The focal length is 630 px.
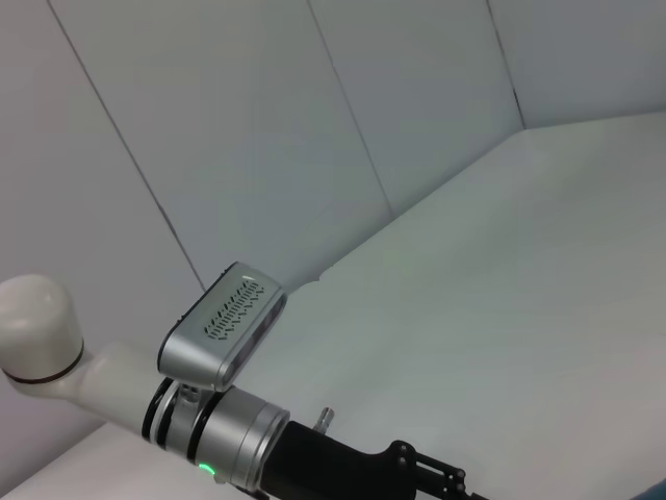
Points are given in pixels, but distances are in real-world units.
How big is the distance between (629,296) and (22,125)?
0.76 metres

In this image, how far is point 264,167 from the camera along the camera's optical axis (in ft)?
3.37

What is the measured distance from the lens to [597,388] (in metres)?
0.55

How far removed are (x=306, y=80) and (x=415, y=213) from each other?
308mm

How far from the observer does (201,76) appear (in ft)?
3.10

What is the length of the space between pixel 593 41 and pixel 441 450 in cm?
85.1

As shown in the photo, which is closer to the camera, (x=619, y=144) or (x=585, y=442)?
(x=585, y=442)

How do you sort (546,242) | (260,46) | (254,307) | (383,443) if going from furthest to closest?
(260,46)
(546,242)
(383,443)
(254,307)

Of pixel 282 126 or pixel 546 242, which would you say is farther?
pixel 282 126

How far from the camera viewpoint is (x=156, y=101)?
914mm

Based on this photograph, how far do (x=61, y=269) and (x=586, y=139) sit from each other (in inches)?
34.90

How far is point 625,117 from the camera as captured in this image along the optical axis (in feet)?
3.75

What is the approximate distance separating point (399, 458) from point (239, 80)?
700 mm

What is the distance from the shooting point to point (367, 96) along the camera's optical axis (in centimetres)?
111.7

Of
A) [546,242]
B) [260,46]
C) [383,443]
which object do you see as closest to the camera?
[383,443]

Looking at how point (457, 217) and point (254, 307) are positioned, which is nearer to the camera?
point (254, 307)

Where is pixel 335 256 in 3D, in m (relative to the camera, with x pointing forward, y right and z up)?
(1.131, -0.007, -0.008)

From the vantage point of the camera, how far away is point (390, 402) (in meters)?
0.66

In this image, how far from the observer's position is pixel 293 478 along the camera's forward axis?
1.426 ft

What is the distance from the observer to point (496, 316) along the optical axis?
72.3 cm

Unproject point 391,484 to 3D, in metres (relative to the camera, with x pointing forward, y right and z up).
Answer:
(0.434, 0.036, -0.159)

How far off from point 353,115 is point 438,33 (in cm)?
24.2

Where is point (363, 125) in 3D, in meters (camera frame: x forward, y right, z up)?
(1.122, 0.043, 0.225)
